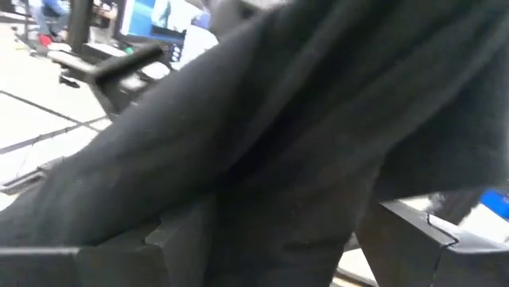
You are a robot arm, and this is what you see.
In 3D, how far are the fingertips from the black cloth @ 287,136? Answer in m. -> It measures 0.040 m.
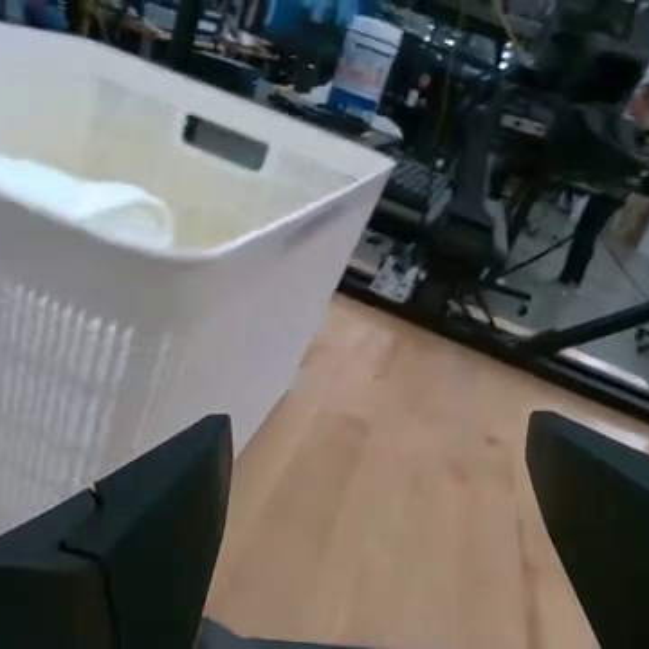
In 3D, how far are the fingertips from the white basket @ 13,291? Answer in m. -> It measures 0.115 m.
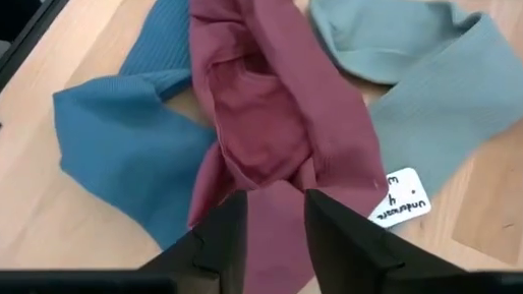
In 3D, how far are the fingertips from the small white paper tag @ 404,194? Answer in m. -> It measures 0.180 m.
